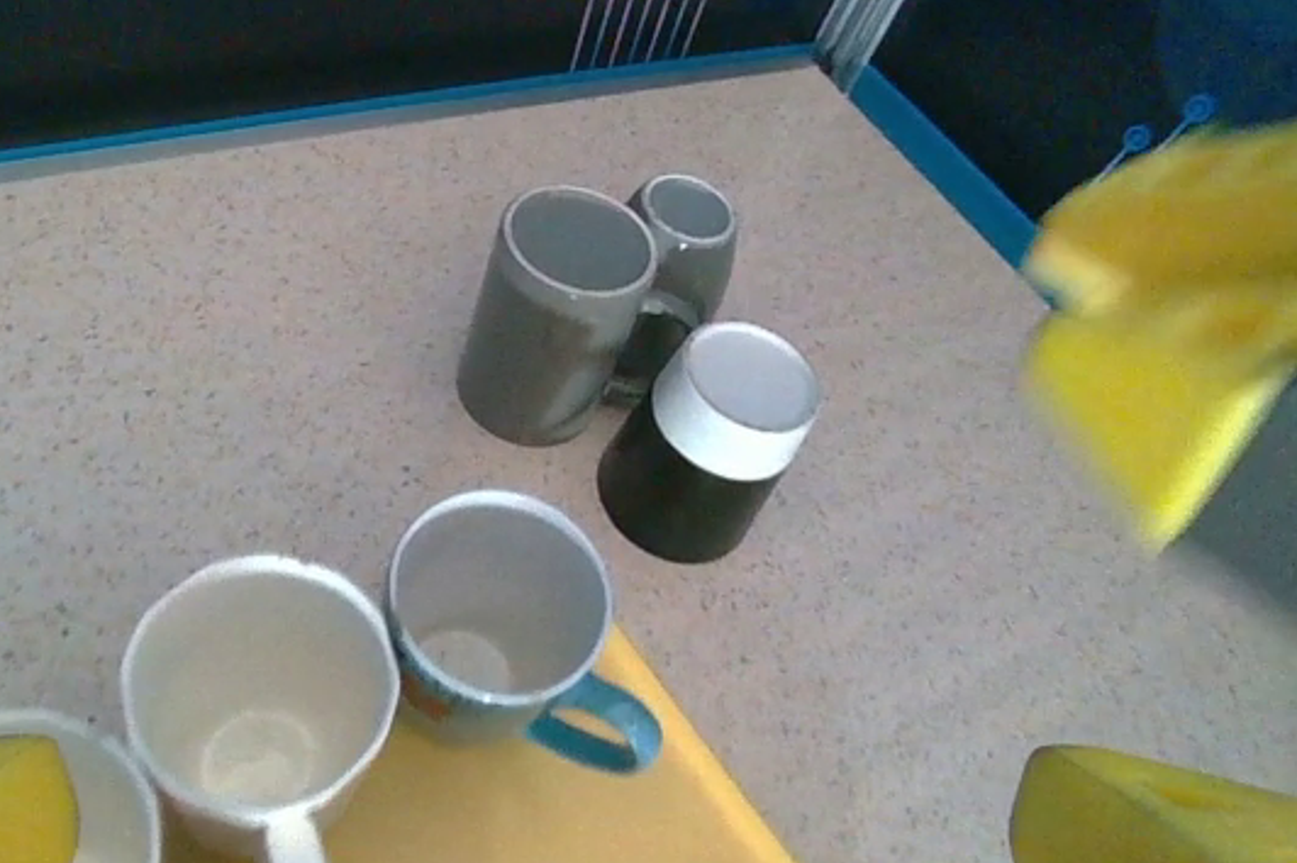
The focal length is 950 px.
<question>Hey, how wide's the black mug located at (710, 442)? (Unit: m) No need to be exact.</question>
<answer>0.07</answer>
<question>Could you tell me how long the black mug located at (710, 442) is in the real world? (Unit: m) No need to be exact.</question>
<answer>0.13</answer>
